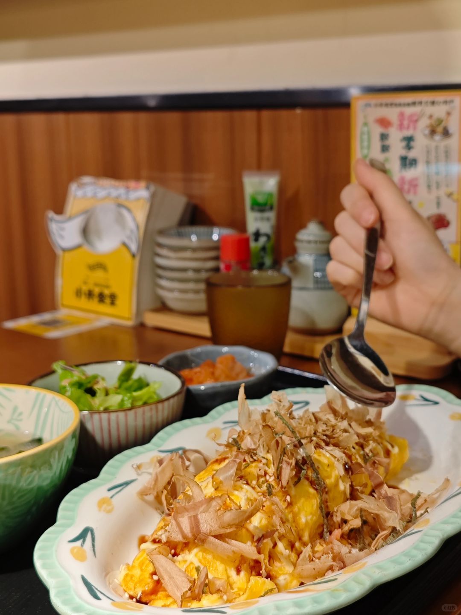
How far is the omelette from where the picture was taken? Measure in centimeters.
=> Roughly 56.0 centimetres
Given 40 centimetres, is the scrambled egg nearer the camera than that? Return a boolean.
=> False
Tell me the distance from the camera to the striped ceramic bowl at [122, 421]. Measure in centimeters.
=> Roughly 65.4 centimetres
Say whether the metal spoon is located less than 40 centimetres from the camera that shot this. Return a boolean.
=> False
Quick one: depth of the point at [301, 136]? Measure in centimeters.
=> Roughly 99.8 centimetres
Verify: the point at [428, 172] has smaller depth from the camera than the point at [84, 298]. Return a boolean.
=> True
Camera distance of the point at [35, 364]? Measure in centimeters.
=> Roughly 89.3 centimetres
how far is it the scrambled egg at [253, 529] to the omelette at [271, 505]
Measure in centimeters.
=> Roughly 1.9 centimetres
